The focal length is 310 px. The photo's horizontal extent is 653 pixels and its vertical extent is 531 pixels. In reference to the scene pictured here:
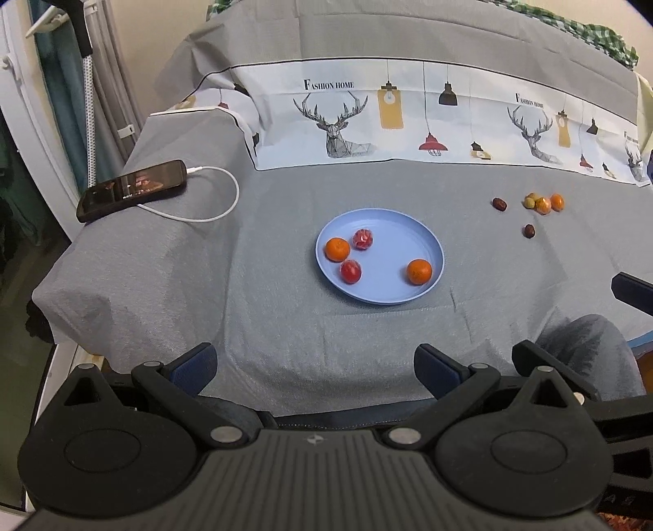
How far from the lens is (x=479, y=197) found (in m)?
0.582

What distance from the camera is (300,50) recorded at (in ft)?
2.025

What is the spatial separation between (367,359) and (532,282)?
0.321 meters

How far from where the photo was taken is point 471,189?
0.599 metres

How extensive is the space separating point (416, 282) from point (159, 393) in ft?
1.329

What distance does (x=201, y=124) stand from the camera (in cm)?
48.7

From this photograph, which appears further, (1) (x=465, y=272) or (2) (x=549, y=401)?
(1) (x=465, y=272)

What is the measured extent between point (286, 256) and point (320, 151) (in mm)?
346

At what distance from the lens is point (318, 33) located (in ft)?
1.947

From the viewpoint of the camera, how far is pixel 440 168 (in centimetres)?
65.6

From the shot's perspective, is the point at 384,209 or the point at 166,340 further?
the point at 384,209

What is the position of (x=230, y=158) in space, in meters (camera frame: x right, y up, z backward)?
(-0.157, 0.204, -0.502)

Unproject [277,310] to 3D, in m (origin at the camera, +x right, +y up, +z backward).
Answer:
(-0.058, -0.054, -0.427)

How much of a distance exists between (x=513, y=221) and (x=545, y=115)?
52.2 centimetres

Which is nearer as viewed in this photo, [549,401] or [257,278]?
[549,401]

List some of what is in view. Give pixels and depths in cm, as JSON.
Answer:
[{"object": "grey-sheeted bed", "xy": [285, 326], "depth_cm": 41.0}, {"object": "blue plate", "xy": [408, 295], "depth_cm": 42.8}]

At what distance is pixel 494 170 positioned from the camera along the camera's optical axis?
651 mm

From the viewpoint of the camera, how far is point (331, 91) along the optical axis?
68.2cm
